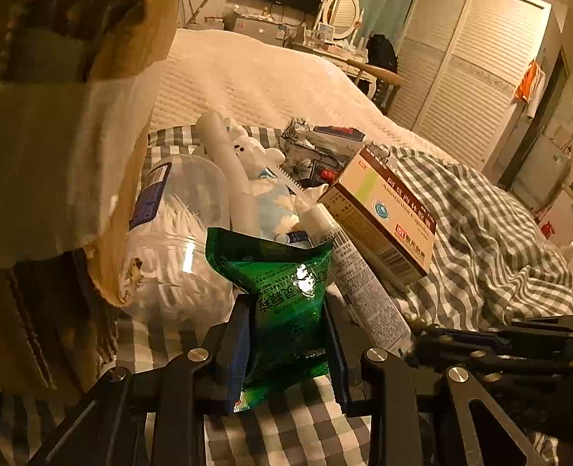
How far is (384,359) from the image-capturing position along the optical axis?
7.4cm

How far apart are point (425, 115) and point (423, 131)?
0.476ft

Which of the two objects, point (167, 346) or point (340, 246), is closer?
point (167, 346)

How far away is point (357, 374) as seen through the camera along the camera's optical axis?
0.071 metres

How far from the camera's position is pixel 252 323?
4.05 inches

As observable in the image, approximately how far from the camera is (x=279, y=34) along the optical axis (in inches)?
61.98

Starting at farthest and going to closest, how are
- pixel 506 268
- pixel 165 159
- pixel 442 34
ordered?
pixel 442 34 → pixel 506 268 → pixel 165 159

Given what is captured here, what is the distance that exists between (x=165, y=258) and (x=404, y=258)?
16.1cm

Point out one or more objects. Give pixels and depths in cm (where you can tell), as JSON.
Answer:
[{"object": "green packet", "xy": [283, 299], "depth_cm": 10.8}, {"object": "torn cardboard box", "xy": [41, 159]}]

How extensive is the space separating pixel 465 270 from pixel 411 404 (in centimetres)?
21.8

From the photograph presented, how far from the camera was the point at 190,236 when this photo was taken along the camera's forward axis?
13.6 cm

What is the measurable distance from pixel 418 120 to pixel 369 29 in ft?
3.136

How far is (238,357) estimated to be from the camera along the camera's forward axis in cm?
8.0

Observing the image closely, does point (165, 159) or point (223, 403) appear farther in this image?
point (165, 159)

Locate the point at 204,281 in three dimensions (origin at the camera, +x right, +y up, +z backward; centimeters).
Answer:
(-3.9, -2.3, -12.8)

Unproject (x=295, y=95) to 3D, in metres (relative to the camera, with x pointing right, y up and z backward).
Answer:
(0.014, 0.212, -0.391)

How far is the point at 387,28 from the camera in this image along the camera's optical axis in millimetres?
1957

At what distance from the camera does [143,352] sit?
0.371 feet
